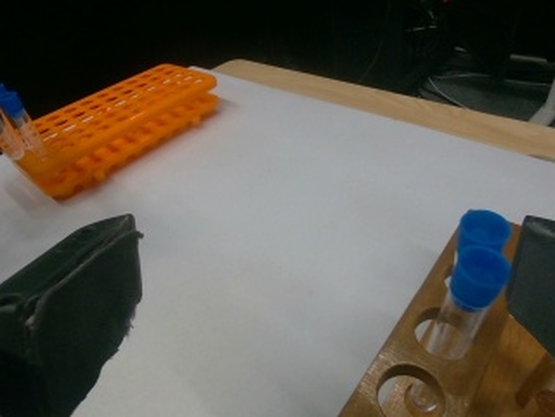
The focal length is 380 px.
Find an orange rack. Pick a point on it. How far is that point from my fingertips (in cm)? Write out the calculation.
Where the fingertips would meet: pixel (313, 230), depth ~ 11.2 cm
Orange rack: pixel (111, 125), depth ~ 41.7 cm
Forward = object depth - fingertip depth = 41.7 - 11.2 = 30.5 cm
Right of the fingertips ~ -19.9 cm
Down from the fingertips ~ -9.7 cm
Total distance = sqrt(forward**2 + right**2 + down**2) = sqrt(30.5**2 + (-19.9)**2 + (-9.7)**2) = 37.7 cm
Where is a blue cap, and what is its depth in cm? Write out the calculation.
Position in the image: (483, 268)
Edges: (469, 309), (489, 248)
Size in pixels = sqrt((489 - 469)**2 + (309 - 248)**2) = 64 px
Actual size ~ 2.1 cm
Distance from the camera = focal length * actual size / size in pixels = 380 * 2.1 / 64 = 12.5 cm
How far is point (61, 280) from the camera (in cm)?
6.1
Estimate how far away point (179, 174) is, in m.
0.409
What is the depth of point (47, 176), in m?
0.373
